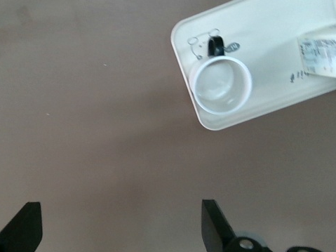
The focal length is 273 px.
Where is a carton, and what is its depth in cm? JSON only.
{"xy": [331, 55], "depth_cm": 43.4}
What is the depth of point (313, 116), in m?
0.535
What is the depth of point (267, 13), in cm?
49.3
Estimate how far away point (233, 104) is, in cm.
48.4
